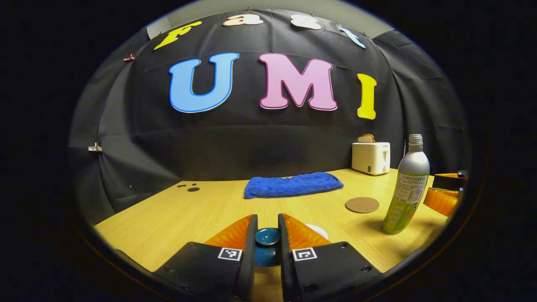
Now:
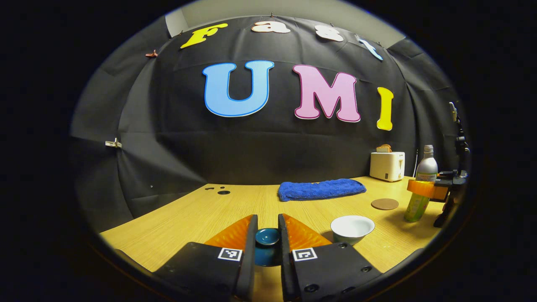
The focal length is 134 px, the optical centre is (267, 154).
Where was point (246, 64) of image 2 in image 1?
[211, 58]
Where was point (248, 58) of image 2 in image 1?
[214, 52]
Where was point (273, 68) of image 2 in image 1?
[238, 60]
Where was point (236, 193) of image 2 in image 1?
[204, 190]
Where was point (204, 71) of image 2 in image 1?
[171, 69]
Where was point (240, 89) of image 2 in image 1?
[203, 83]
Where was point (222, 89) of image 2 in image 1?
[186, 85]
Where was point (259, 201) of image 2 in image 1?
[224, 198]
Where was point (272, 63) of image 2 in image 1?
[237, 55]
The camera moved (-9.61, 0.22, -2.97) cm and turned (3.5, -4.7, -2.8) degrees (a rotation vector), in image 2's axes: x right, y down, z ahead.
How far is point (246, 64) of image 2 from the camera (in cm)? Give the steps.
Match in image 1: (211, 58)
Lens distortion: too large to triangulate
Depth ≈ 50.0 cm
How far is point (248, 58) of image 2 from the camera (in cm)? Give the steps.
Match in image 1: (214, 52)
Lens distortion: too large to triangulate
Depth ≈ 49.7 cm
